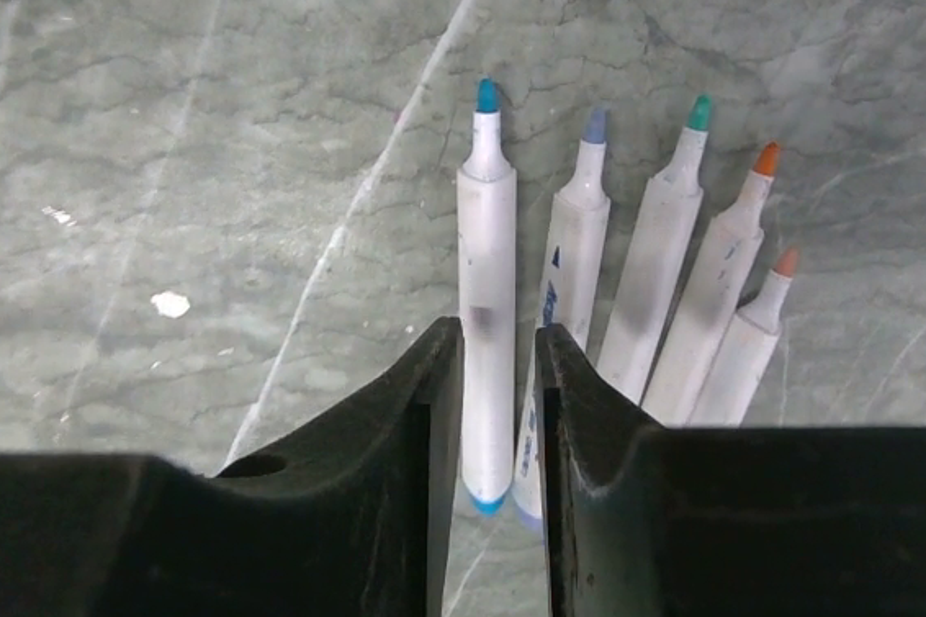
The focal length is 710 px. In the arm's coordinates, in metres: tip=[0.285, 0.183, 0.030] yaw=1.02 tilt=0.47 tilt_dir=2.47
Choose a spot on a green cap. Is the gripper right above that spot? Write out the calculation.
Green cap: at (701, 115)
Going straight down, the gripper lands at: (499, 306)
Offset right in the picture ≈ 0.043 m
Offset up in the picture ≈ 0.043 m
Picture right, in the arm's axes = (cos(yaw), sin(yaw)) = (cos(1.02), sin(1.02)) = (0.523, 0.852)
Picture up, in the arm's axes = (-sin(yaw), cos(yaw)) = (-0.852, 0.523)
Move = offset right × picture right + offset up × picture up = 0.043 × (0.523, 0.852) + 0.043 × (-0.852, 0.523) = (-0.014, 0.059) m
Target = tip + move = (0.285, 0.183) + (-0.014, 0.059) = (0.271, 0.242) m
Length of the move = √((-0.014)² + 0.059²) = 0.061 m
Lined up (within 0.02 m)? 0.061 ≥ 0.02, so no
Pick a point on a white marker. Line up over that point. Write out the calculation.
White marker: at (733, 238)
Going straight down, the gripper lands at: (499, 306)
Offset right in the picture ≈ 0.052 m
Offset up in the picture ≈ 0.016 m
Picture right, in the arm's axes = (cos(yaw), sin(yaw)) = (cos(1.02), sin(1.02)) = (0.523, 0.852)
Picture up, in the arm's axes = (-sin(yaw), cos(yaw)) = (-0.852, 0.523)
Move = offset right × picture right + offset up × picture up = 0.052 × (0.523, 0.852) + 0.016 × (-0.852, 0.523) = (0.014, 0.053) m
Target = tip + move = (0.285, 0.183) + (0.014, 0.053) = (0.299, 0.236) m
Length of the move = √(0.014² + 0.053²) = 0.055 m
Lined up to begin with (within 0.02 m)? 0.055 ≥ 0.02, so no
